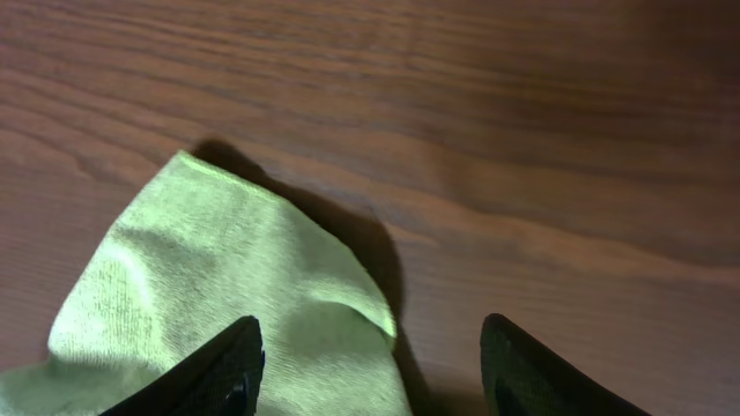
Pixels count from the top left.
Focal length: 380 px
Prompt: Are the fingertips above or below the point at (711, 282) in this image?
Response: below

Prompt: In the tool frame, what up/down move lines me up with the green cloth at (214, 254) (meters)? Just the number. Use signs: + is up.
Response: -0.033

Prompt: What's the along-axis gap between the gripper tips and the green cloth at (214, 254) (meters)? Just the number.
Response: 0.094

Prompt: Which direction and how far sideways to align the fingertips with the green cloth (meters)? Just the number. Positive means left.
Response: 0.080

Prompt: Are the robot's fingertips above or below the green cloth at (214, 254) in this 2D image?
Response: below

